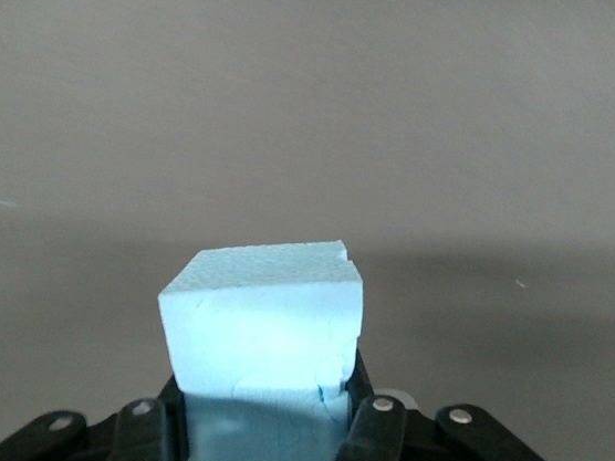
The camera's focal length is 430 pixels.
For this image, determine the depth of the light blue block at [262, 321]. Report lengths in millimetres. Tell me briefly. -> From the viewpoint of this photo, the light blue block at [262, 321] is 121 millimetres away.
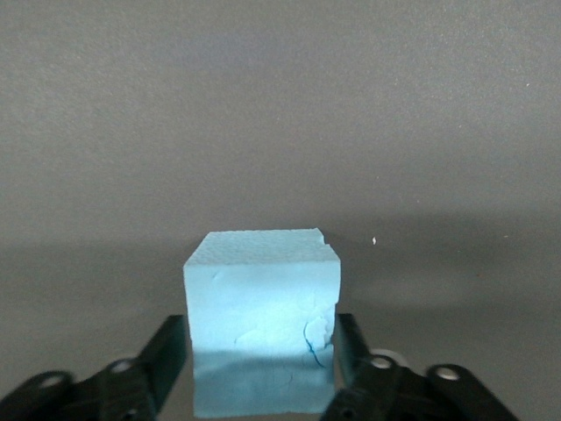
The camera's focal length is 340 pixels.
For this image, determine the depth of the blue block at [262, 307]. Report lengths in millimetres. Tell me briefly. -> From the viewpoint of this photo, the blue block at [262, 307] is 132 millimetres away.
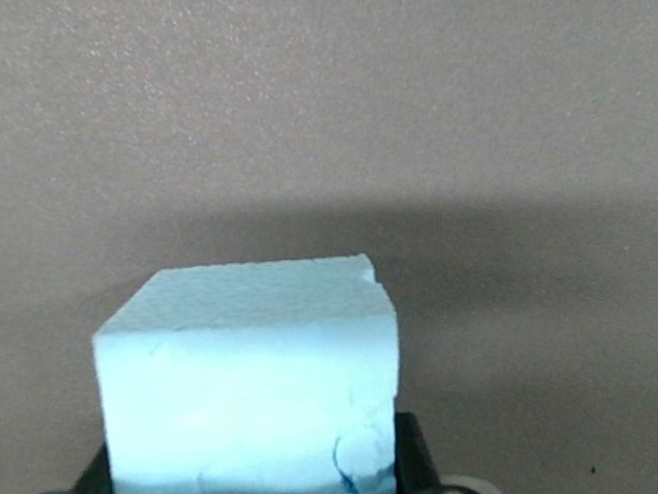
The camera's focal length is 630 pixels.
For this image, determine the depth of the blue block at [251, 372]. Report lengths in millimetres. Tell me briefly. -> From the viewpoint of this photo, the blue block at [251, 372] is 115 millimetres away.
